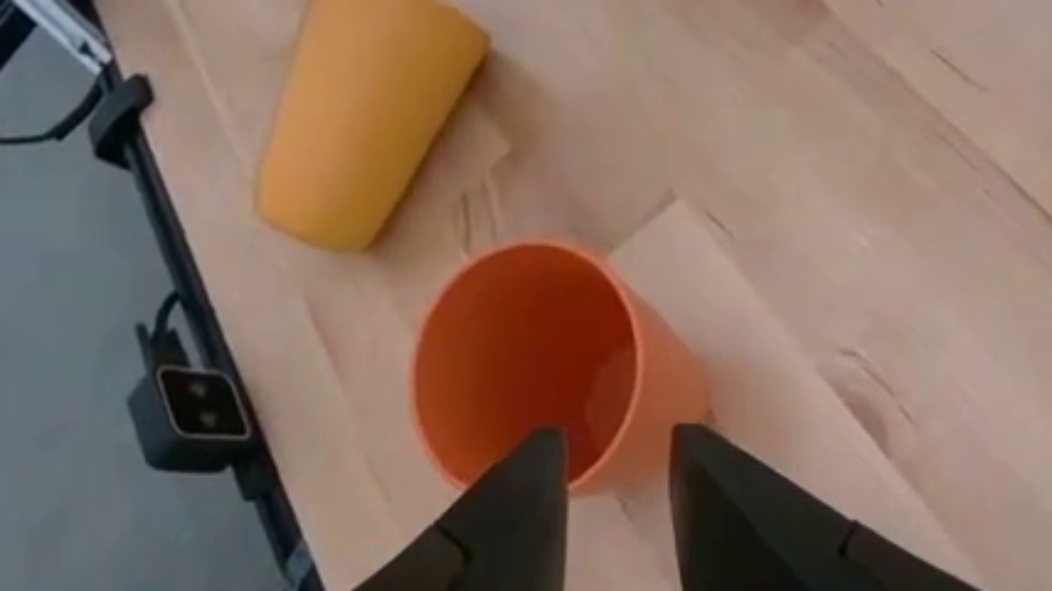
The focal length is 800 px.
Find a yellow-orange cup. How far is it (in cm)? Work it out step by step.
Position in the image: (392, 50)
Opposite edges: (287, 77), (427, 150)
Size in the image = √((427 − 287)² + (150 − 77)²) = 158 px
Physical size ≈ 6.9 cm
Depth = focal length × physical size / size in the image = 800 × 6.9 / 158 = 34.9 cm
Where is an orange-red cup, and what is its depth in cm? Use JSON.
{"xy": [550, 350], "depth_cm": 29.6}
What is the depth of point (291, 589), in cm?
38.8
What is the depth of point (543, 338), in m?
0.290
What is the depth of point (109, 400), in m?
1.785
